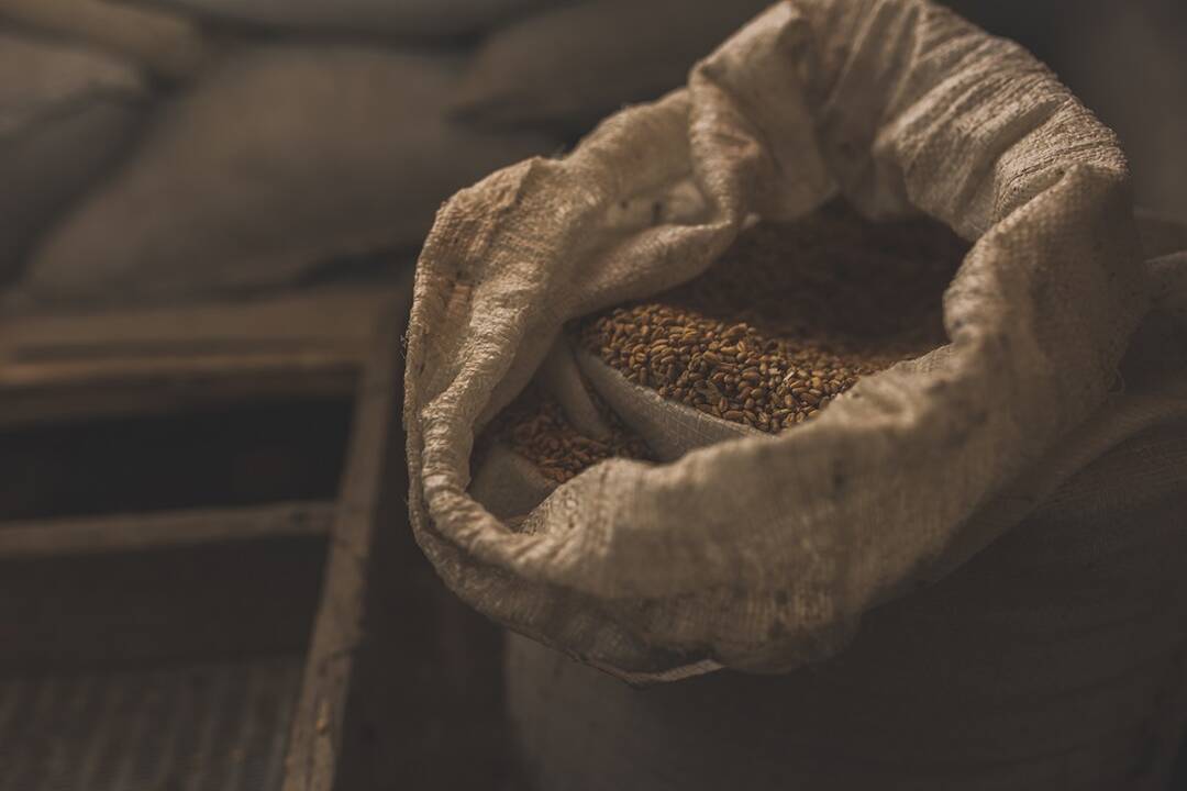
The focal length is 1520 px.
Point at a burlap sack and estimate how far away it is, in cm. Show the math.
Location: (272, 177)
Endpoints: (30, 266), (550, 141)
Span in pixels = sqrt((550 - 30)**2 + (266 - 141)**2) = 535 px
True span ~ 60.0 cm
Distance from the camera = focal length * true span / span in pixels = 1520 * 60.0 / 535 = 170.5 cm
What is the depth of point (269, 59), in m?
1.742
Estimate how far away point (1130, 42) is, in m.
1.454
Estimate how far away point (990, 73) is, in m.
1.057
